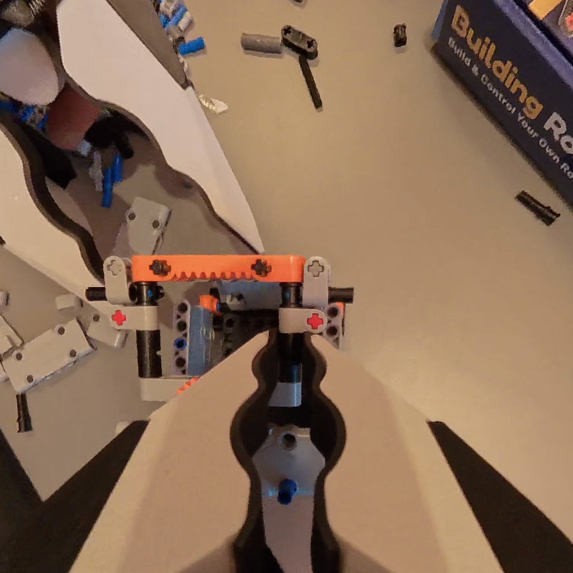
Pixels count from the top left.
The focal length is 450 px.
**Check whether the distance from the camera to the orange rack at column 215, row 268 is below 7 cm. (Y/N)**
N.

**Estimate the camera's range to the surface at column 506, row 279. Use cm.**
25

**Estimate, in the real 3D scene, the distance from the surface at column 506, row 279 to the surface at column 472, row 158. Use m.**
0.07

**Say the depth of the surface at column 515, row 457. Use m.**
0.23

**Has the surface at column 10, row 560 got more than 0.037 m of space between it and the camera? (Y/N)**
Y.

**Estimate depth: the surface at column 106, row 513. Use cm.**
7

